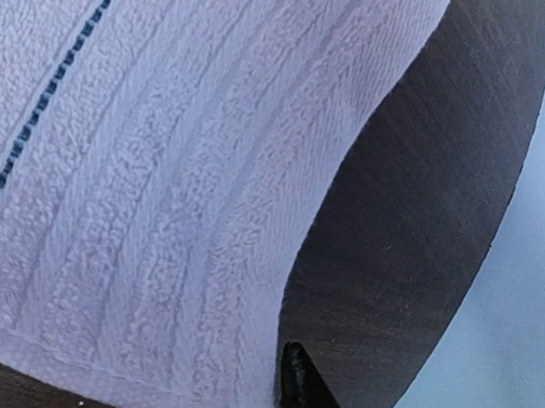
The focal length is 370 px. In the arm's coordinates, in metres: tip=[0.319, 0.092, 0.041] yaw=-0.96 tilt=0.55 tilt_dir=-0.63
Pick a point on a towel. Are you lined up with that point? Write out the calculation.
Towel: pixel (139, 89)
Going straight down, the gripper lands at: (201, 297)
Error right in the image ≈ -0.014 m
Error up in the image ≈ 0.072 m
Image right, in the arm's axes = (cos(yaw), sin(yaw)) = (cos(-0.96), sin(-0.96)) = (0.574, -0.819)
Image up, in the arm's axes = (-sin(yaw), cos(yaw)) = (0.819, 0.574)
Move = error right · image right + error up · image up = -0.014 · (0.574, -0.819) + 0.072 · (0.819, 0.574) = (0.051, 0.053) m
Goal = tip + move = (0.319, 0.092) + (0.051, 0.053) = (0.370, 0.145) m
Length of the move = √(0.051² + 0.053²) = 0.074 m
Lined up (within 0.02 m)? 0.074 ≥ 0.02, so no
